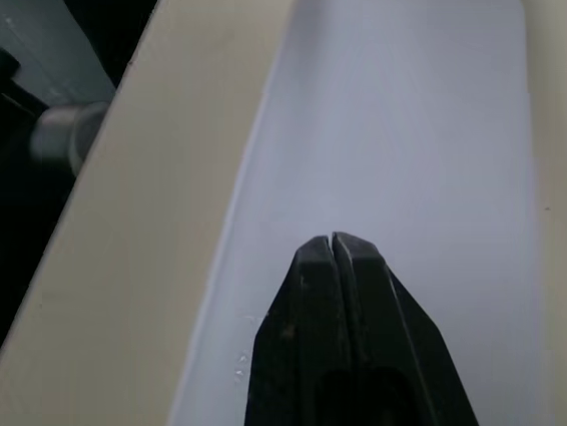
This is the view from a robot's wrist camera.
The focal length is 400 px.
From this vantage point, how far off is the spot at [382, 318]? 6.4 cm or so.
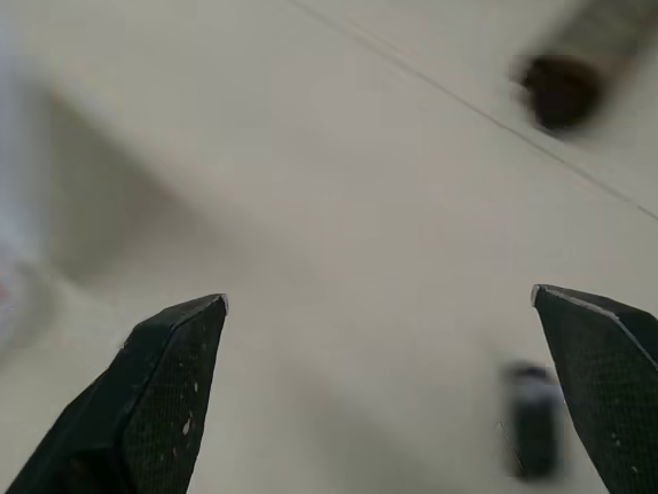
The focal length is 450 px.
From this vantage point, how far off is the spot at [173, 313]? 8.4 cm or so.
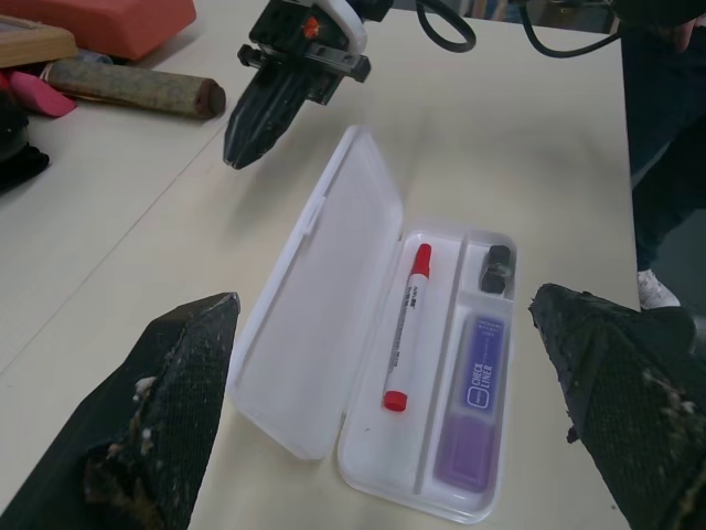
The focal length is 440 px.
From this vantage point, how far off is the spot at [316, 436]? 24.3 cm or so.
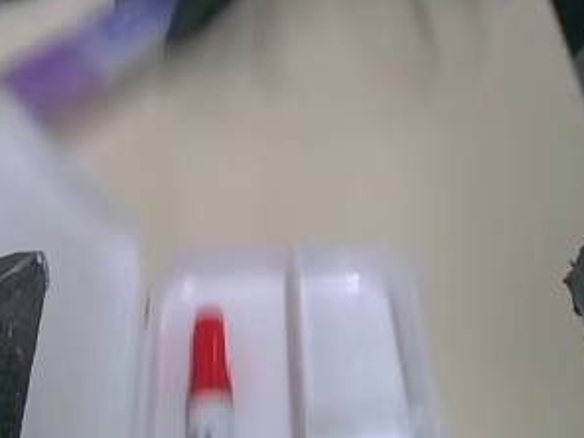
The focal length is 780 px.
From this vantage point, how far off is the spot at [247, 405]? 24.3 cm or so.
